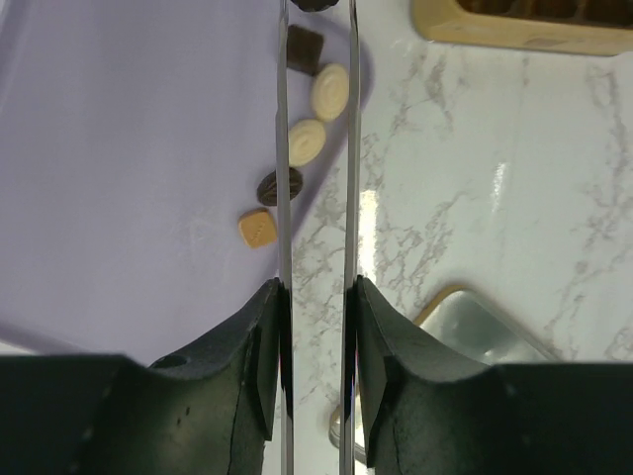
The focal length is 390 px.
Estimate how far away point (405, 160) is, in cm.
29.9
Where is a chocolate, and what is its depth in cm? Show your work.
Location: (304, 47)
Edge pixels: (287, 47), (320, 53)
Span in the image = √((320 - 287)² + (53 - 47)²) = 34 px
Physical span ≈ 2.3 cm
Depth = focal length × physical span / span in the image = 390 × 2.3 / 34 = 26.4 cm
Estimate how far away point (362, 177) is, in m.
0.297
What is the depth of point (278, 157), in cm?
27.3
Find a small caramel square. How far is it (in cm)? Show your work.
Location: (258, 230)
Edge pixels: (252, 212), (263, 246)
Span in the image = √((263 - 252)² + (246 - 212)²) = 36 px
Physical span ≈ 2.7 cm
Depth = focal length × physical span / span in the image = 390 × 2.7 / 36 = 29.2 cm
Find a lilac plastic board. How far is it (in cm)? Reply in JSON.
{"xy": [139, 103], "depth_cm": 26.0}
